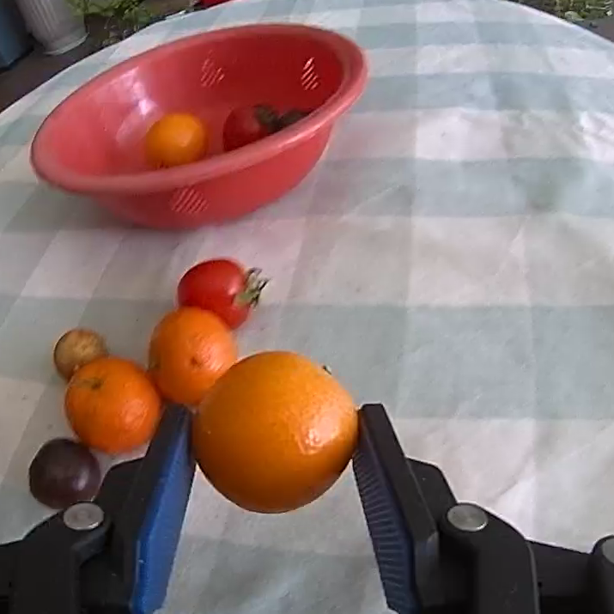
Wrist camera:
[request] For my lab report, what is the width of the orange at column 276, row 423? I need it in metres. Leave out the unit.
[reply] 0.032
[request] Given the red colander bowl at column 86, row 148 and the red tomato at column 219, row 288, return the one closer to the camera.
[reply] red tomato
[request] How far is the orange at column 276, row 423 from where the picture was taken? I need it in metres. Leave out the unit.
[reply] 0.102
